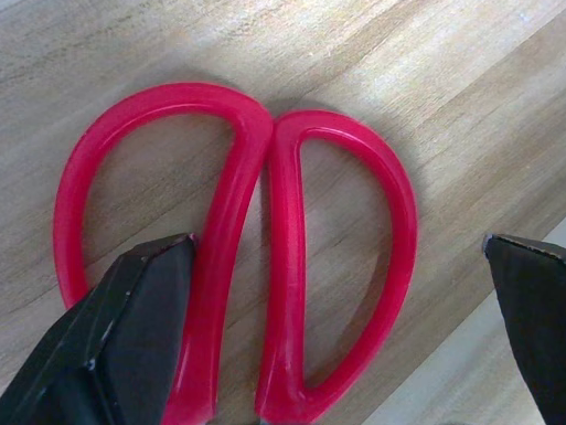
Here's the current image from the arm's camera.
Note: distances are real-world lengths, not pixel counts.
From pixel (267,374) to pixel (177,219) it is 4.4cm.
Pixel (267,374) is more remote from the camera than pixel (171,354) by 2.2cm.
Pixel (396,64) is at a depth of 12.5cm.
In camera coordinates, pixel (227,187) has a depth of 10.4cm.
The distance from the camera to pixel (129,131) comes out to 10.2cm.
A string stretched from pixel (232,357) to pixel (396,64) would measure 9.3cm.
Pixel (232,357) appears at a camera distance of 11.0cm.
